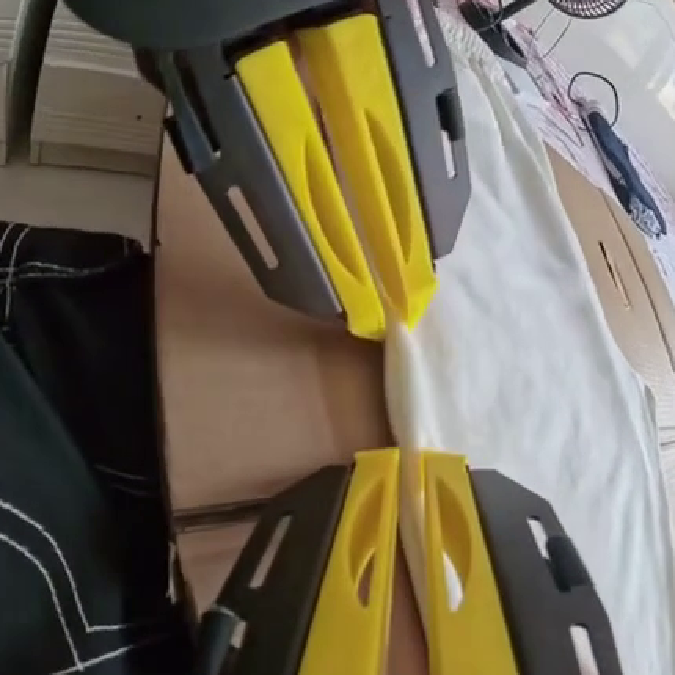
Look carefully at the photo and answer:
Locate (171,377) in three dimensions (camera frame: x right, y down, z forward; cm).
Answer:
(-9.2, 1.9, 24.2)

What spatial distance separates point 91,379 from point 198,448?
77mm

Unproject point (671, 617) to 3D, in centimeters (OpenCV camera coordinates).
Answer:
(40.7, 32.2, 35.9)

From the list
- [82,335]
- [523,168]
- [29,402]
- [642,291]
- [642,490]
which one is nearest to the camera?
[29,402]

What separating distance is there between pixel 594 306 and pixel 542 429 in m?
0.256

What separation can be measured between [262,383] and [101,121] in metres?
1.206

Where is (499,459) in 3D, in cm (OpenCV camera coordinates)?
(12.6, 9.1, 31.8)

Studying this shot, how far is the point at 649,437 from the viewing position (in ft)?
1.617

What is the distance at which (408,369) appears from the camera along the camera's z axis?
28.8 centimetres

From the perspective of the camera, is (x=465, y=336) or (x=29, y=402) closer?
(x=29, y=402)

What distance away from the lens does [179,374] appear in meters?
0.245

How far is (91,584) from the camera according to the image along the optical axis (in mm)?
177

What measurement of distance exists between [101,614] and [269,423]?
138 millimetres

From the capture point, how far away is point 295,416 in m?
0.264

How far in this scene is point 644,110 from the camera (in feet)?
5.766

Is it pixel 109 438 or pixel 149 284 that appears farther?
pixel 149 284

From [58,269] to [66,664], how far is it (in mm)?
225

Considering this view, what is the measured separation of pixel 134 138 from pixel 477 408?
4.187 feet

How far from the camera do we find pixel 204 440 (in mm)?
233

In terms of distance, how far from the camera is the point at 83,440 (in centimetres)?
22.0

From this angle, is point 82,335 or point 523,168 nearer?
point 82,335

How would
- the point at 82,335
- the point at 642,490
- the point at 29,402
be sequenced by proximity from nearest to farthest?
the point at 29,402 → the point at 82,335 → the point at 642,490

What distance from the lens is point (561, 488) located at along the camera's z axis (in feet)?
1.137
